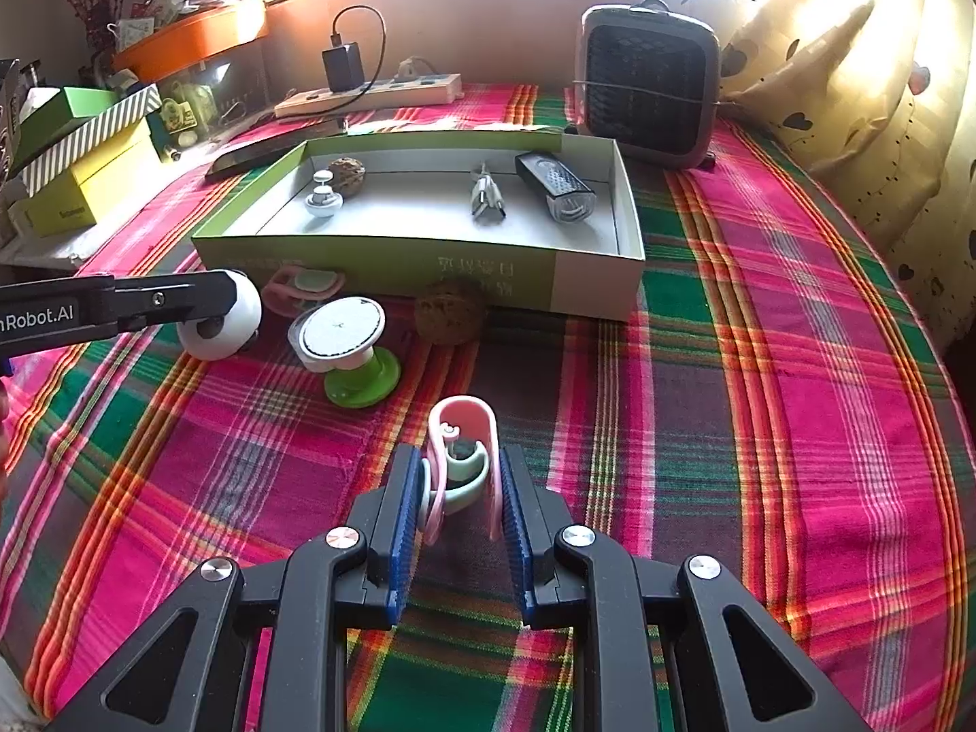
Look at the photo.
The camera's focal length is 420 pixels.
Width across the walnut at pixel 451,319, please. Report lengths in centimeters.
3 centimeters
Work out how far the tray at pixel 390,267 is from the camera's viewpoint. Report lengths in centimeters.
19 centimeters
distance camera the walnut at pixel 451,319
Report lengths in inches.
7 inches
